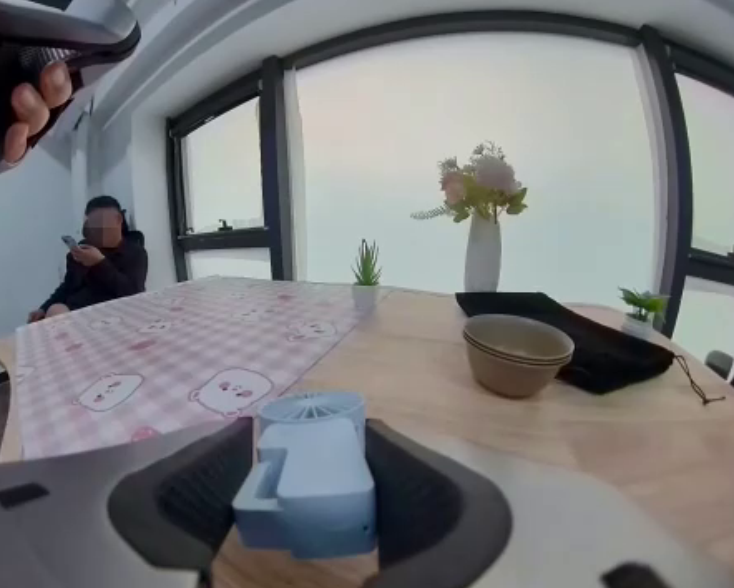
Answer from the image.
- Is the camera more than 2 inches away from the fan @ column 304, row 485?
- yep
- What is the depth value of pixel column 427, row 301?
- 23.1 inches
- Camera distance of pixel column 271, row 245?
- 45.1 inches
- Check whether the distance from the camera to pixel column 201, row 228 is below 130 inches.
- yep
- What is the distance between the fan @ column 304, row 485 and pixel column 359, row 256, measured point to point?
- 18.8 inches
